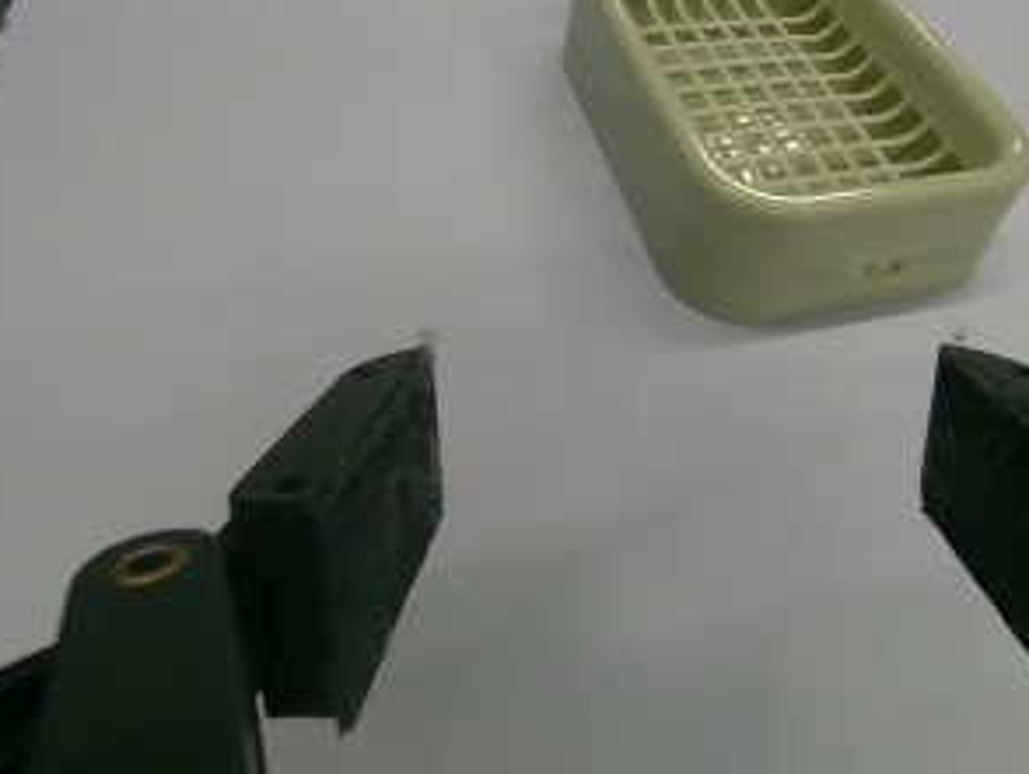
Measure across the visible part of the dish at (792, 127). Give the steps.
Real span ≈ 10.4 cm
Edges: (593, 129), (1023, 129)
Apparent span = 1023 - 593 = 430 px
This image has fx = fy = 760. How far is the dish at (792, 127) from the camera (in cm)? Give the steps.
Distance = focal length * real span / apparent span = 760 * 10.4 / 430 = 18.4 cm
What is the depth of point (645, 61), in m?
0.176
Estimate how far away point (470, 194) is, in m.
0.191
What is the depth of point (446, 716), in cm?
11.9
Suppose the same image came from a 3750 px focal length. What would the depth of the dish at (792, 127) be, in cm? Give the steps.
Distance = focal length * real span / apparent span = 3750 * 10.4 / 430 = 90.7 cm
